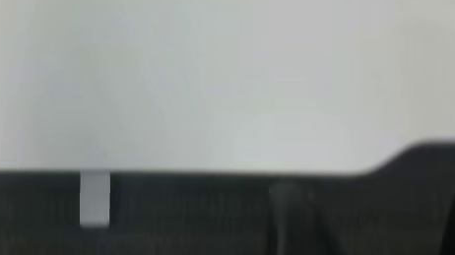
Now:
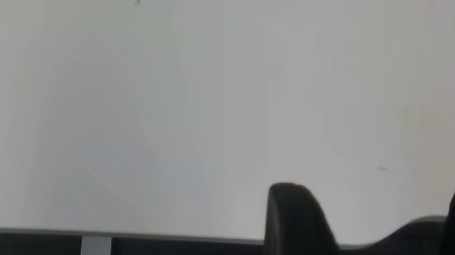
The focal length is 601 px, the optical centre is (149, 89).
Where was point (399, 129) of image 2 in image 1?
[400, 51]
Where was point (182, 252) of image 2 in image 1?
hidden
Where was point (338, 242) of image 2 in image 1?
[336, 169]
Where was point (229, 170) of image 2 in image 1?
[227, 102]
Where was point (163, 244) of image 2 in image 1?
hidden
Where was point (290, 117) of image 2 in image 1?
[288, 44]
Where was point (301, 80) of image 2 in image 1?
[300, 3]
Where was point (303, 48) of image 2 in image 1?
out of view
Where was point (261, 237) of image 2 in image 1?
[259, 168]
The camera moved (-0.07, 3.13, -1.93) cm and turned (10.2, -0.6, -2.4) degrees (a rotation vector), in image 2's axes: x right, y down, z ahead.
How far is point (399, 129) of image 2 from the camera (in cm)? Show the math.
Same point in image 1: (400, 51)
Lens distortion: small
Without the rotation = (400, 51) rotated by (-10.2, 0.6, 2.4) degrees = (408, 169)
Parallax in y = 169 - 129 = 40 px
Pixels from centre = 169 - 89 = 80 px
Depth = (focal length × move down - pixels from centre × move ahead) / parallax = (601 × 3.13 - 80 × (-1.93)) / 40 = (1881.13 - (-154.4)) / 40 = 2035.53 / 40 = 50.9 cm
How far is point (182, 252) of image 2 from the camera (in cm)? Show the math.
Same point in image 1: hidden, so can't triangulate
Estimated depth ≈ 126.4 cm
